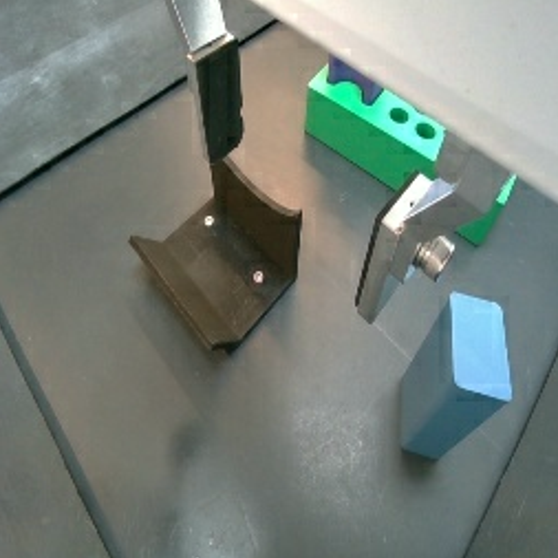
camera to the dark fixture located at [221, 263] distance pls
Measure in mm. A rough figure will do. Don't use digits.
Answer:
three hundred forty-three millimetres
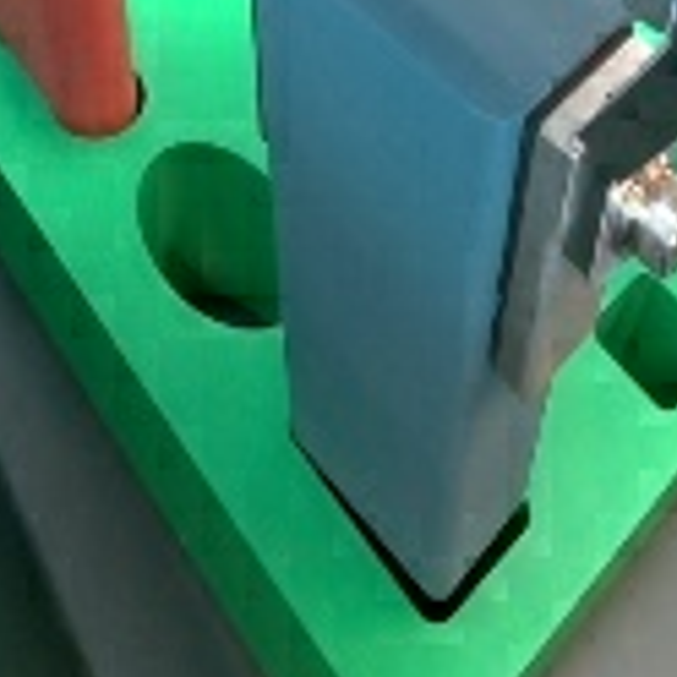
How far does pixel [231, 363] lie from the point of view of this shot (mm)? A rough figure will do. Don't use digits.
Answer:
two hundred eleven millimetres
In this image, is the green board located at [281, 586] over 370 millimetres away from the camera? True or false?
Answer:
false
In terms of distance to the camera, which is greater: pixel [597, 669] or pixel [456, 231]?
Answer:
pixel [597, 669]
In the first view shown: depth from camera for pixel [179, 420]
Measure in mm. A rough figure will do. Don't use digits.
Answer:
two hundred eighty-three millimetres
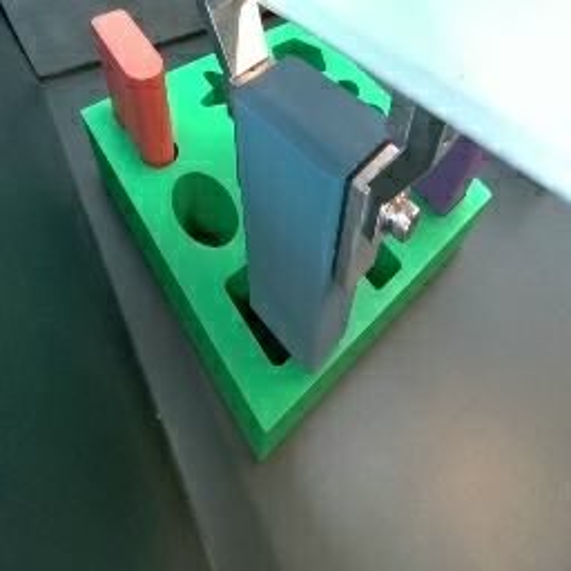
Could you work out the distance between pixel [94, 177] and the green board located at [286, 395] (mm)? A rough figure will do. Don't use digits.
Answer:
two hundred thirty-five millimetres
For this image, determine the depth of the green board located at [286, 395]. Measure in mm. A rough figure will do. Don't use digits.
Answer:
one hundred eighty-six millimetres
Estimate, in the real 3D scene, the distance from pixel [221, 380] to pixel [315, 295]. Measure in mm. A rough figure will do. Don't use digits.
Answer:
ninety millimetres
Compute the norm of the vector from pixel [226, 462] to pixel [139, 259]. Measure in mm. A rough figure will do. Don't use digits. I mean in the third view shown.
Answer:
one hundred thirty-seven millimetres
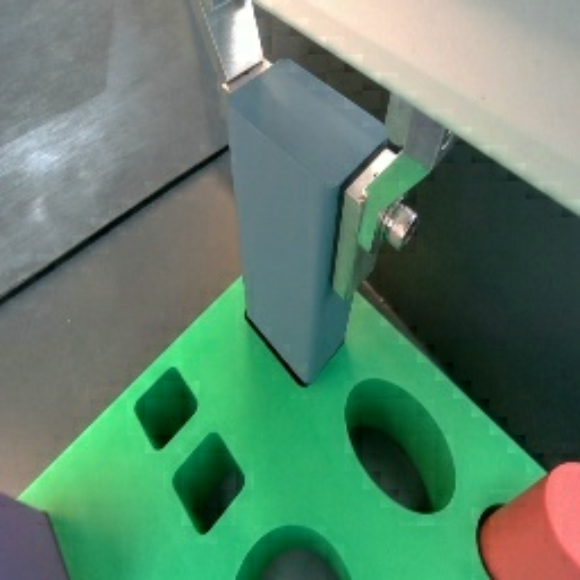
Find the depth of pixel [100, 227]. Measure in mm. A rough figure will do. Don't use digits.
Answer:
three hundred fifteen millimetres
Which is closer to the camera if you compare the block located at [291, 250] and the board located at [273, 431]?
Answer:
the block
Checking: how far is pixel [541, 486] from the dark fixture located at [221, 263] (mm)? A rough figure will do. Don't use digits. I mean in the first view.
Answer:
two hundred eighty-eight millimetres
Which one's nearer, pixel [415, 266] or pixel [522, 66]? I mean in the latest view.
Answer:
pixel [522, 66]
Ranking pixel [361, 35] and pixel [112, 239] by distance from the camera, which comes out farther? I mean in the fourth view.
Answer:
pixel [112, 239]
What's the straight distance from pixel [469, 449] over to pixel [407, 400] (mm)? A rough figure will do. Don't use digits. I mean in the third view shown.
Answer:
forty-six millimetres
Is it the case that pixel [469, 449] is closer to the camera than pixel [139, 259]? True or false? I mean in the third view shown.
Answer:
true
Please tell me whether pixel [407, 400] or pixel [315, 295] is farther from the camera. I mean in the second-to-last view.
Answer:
pixel [407, 400]
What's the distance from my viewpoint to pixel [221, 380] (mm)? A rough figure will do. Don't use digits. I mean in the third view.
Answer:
two hundred thirteen millimetres
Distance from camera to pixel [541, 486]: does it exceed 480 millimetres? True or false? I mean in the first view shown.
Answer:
false
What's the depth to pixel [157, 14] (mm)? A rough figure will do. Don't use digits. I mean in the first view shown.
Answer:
five hundred sixty millimetres
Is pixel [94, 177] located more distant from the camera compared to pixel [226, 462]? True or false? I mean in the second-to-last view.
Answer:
true
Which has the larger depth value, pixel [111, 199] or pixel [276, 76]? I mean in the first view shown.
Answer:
pixel [276, 76]
